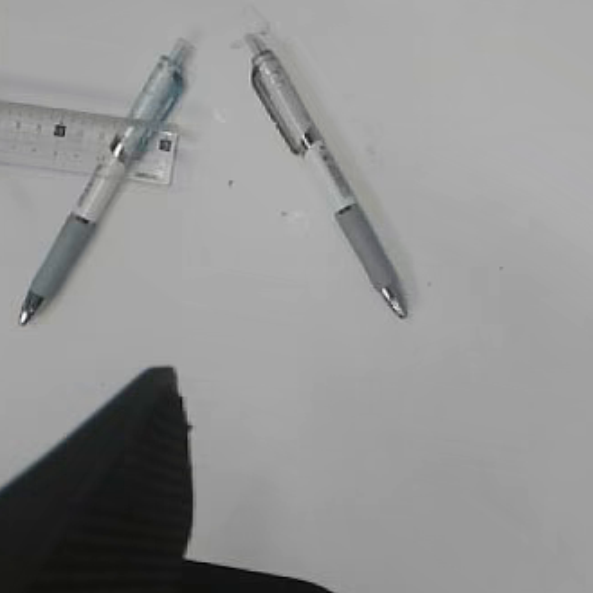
Suppose a bug flipped the camera feed horizontally. Would the blue-grey pen near (163,92) then show up to the right or left of the grey pen near (274,85)? Right
From the camera's view, which side of the gripper, left or right, is the same side the blue-grey pen near (163,92) is on? Left
